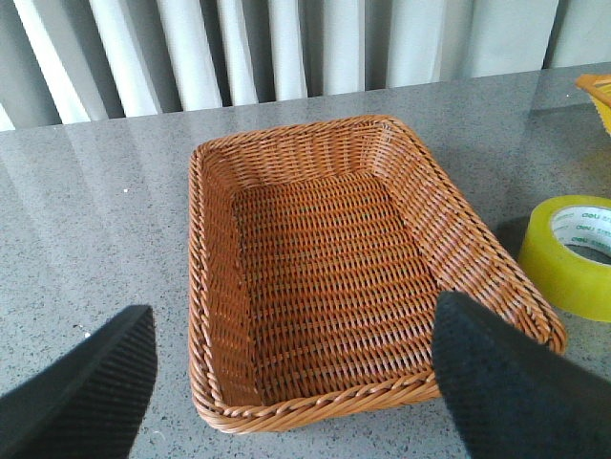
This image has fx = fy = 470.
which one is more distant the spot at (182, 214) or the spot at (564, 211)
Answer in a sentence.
Between the spot at (564, 211) and the spot at (182, 214), the one that lies farther from the camera is the spot at (182, 214).
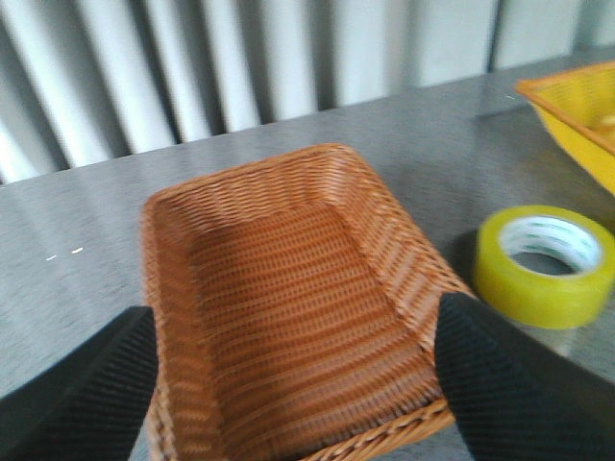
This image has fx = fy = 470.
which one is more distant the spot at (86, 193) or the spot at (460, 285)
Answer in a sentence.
Between the spot at (460, 285) and the spot at (86, 193), the one that lies farther from the camera is the spot at (86, 193).
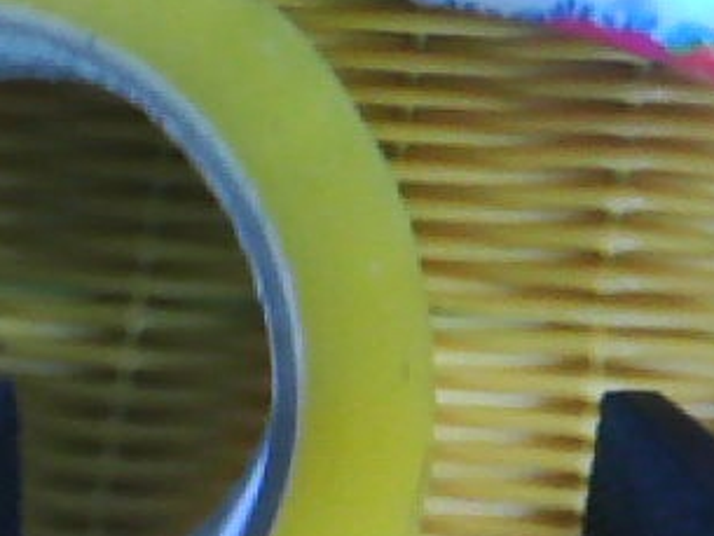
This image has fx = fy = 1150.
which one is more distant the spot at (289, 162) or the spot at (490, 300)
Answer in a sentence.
Between the spot at (490, 300) and the spot at (289, 162), the one that lies farther from the camera is the spot at (490, 300).
